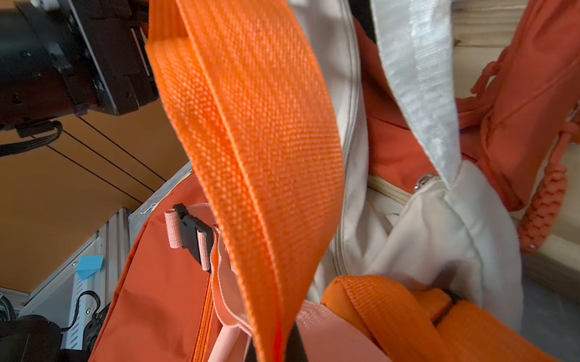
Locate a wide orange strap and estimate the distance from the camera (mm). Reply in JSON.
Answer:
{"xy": [248, 122], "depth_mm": 62}

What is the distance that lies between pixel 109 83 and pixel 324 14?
137 millimetres

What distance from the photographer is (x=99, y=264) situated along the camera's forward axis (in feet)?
1.479

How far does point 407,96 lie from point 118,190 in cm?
58.8

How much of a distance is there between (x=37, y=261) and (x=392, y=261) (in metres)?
0.709

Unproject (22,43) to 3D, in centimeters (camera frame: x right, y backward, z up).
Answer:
(-13.7, -11.8, 6.6)

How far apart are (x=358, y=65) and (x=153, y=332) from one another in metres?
0.322

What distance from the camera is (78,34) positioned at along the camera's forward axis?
0.127 m

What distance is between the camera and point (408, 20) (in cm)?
10.5

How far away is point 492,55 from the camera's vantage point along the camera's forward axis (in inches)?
11.94

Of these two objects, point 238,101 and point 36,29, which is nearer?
point 238,101

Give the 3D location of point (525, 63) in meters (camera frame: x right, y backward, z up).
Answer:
(0.137, -0.152, 0.064)

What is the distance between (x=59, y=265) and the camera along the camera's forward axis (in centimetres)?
53.0

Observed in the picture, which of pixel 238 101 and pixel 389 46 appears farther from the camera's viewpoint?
pixel 389 46

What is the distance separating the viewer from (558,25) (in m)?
0.145

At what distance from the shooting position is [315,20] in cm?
16.4

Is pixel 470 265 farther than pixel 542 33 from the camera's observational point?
No

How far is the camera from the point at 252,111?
6.3 cm
